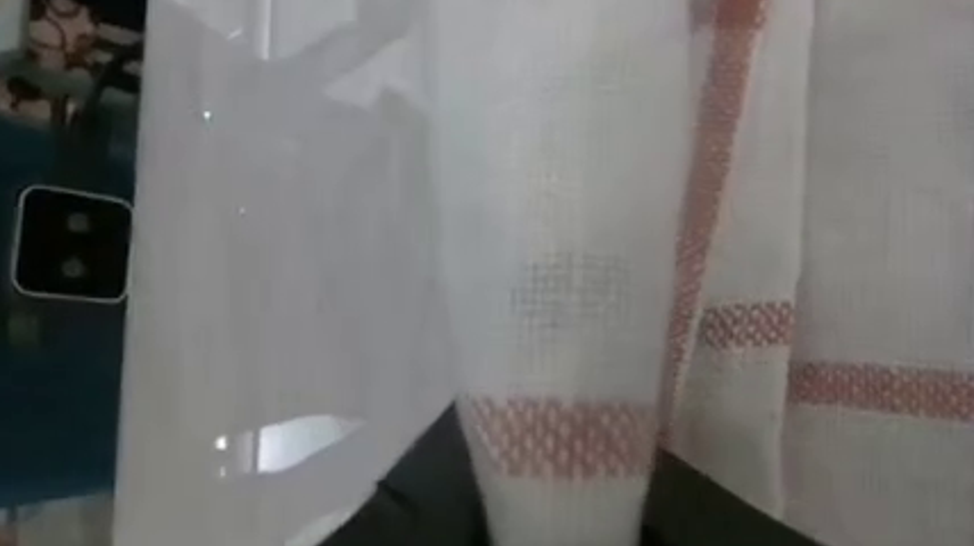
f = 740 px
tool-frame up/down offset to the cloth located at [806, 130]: Up: 3.9 cm.
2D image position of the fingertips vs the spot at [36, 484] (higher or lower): Higher.
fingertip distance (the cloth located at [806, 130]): 6.3 cm.
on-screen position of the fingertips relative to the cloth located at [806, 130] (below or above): Below.
